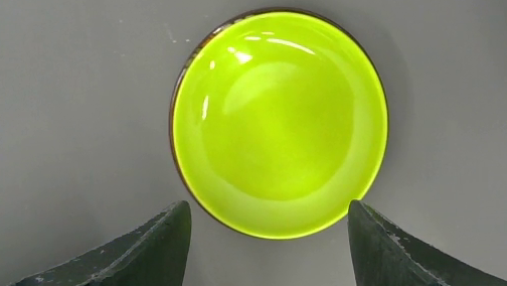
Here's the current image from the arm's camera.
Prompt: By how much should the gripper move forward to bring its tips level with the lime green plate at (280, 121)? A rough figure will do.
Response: 12 centimetres

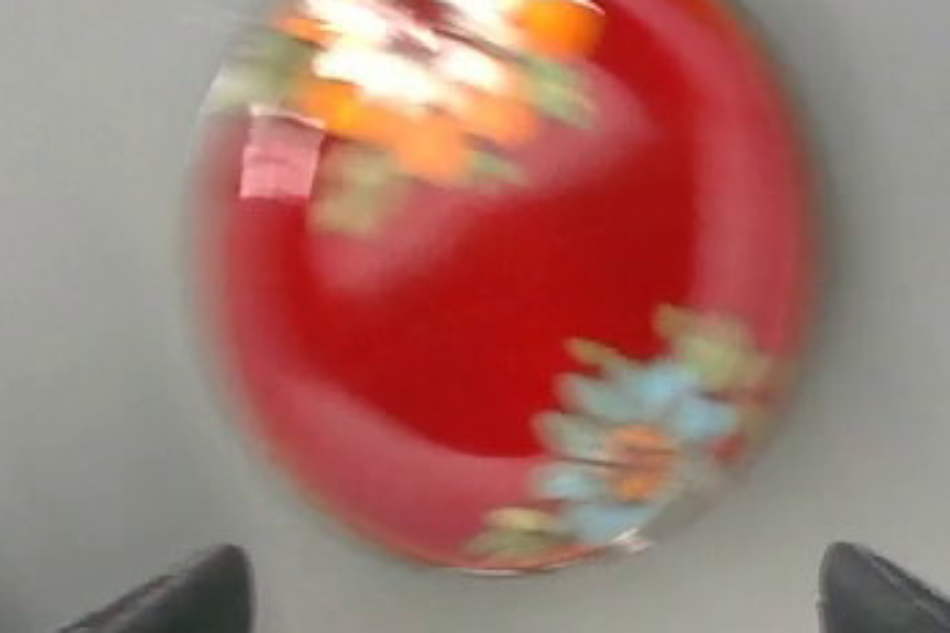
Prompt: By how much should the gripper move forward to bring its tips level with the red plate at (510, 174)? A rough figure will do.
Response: 14 centimetres

